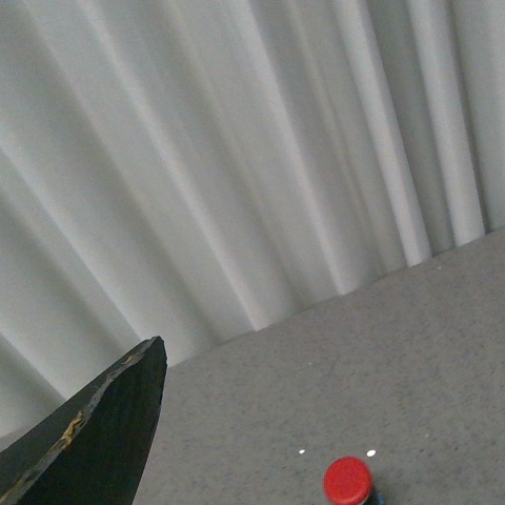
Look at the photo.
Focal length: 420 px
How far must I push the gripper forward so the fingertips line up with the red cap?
4.4 inches ahead.
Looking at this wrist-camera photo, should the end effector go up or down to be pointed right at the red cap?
Down from the camera's view.
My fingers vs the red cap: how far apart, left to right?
1.3 inches to the right.
